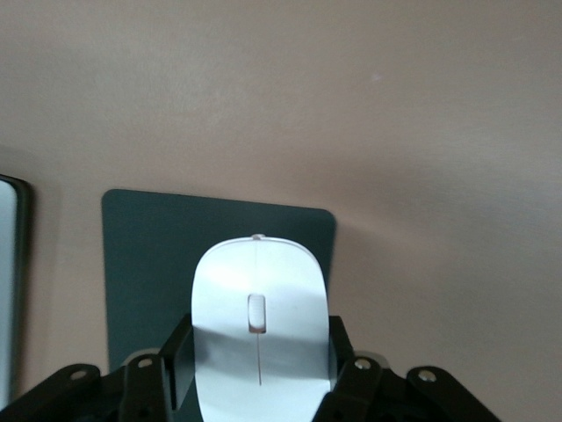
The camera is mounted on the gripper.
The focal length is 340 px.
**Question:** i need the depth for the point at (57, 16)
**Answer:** It's roughly 21.0 centimeters from the lens.

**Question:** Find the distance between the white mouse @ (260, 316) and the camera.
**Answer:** The depth is 13.5 centimeters.

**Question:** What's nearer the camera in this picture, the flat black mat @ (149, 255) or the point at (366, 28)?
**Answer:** The point at (366, 28) sits closer.

